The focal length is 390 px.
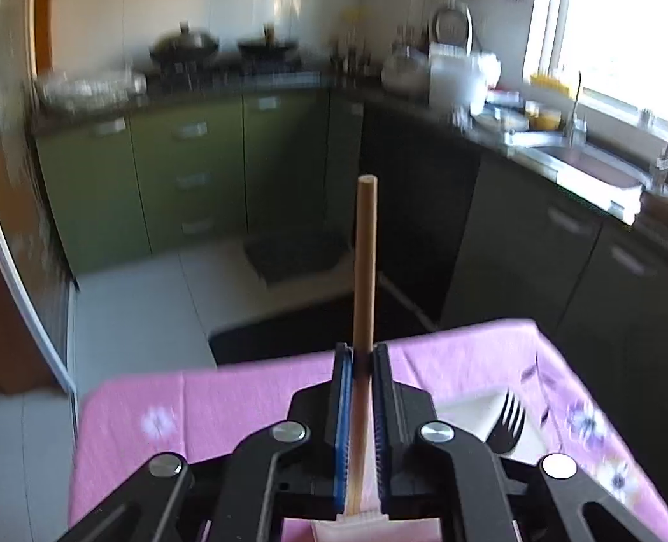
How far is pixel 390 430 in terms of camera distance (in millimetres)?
83

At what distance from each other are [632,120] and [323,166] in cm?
137.7

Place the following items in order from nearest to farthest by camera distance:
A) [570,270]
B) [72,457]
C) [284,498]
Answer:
[284,498] → [570,270] → [72,457]

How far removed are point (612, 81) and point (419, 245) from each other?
102.4 cm

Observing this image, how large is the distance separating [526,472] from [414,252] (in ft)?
4.51

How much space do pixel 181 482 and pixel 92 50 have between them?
207.2 centimetres

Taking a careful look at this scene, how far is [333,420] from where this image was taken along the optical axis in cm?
8.7

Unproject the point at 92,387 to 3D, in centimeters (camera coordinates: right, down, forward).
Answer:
(-87.1, 41.8, 117.0)

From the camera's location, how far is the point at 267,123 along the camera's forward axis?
5.176 ft

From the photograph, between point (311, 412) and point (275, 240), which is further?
point (275, 240)

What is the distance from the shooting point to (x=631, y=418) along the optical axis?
2.349 ft

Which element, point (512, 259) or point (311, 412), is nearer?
point (311, 412)

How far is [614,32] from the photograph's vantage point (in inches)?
38.97

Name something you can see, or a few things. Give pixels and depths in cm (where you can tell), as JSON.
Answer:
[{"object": "white dish", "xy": [469, 410], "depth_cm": 23.2}, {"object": "light wooden chopstick", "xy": [365, 257]}, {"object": "dark floor mat", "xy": [300, 327], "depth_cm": 150.6}, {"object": "black fork", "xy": [507, 426], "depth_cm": 22.6}, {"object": "white utensil holder", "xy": [376, 541], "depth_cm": 21.4}]

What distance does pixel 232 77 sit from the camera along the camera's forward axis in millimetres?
1534

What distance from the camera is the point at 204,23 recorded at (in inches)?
63.32

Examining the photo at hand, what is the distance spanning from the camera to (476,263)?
1.13m

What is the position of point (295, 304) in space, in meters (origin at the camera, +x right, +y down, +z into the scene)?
(-0.158, 0.138, 1.611)
